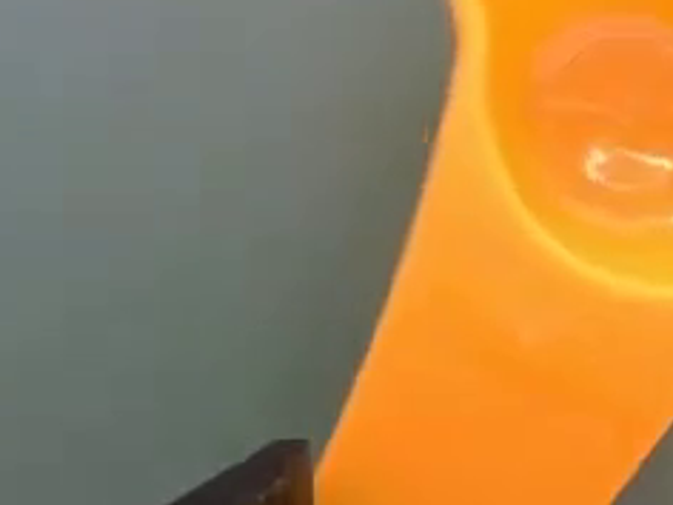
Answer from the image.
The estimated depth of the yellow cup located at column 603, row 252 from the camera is 9.7 cm.
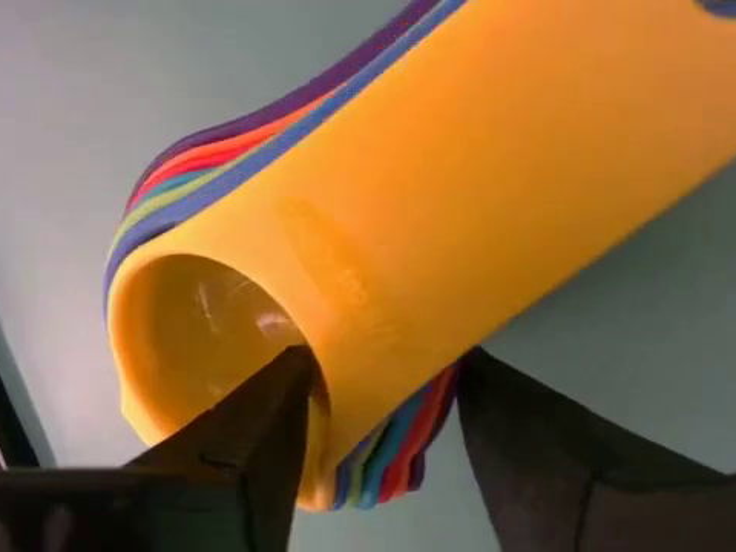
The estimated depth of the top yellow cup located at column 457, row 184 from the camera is 6.3 cm.
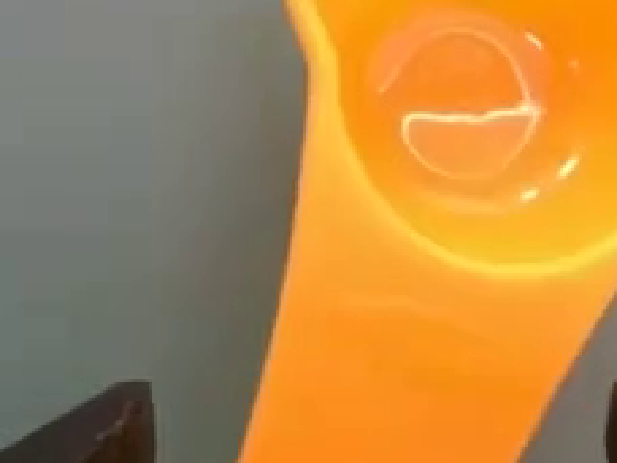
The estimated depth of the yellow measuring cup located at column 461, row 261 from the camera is 9.3 cm.
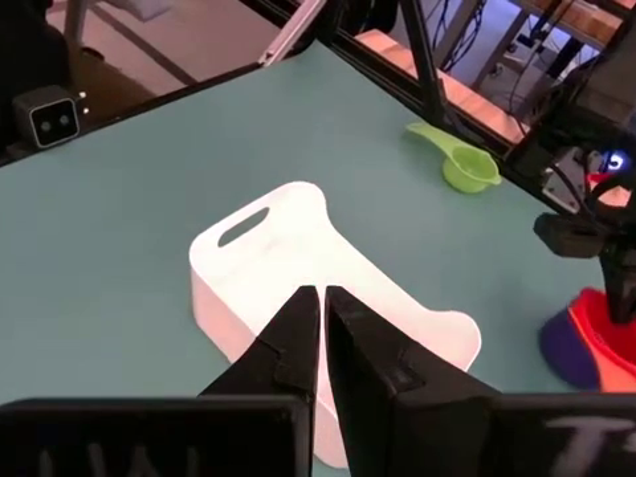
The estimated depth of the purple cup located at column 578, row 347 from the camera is 40.2 cm.
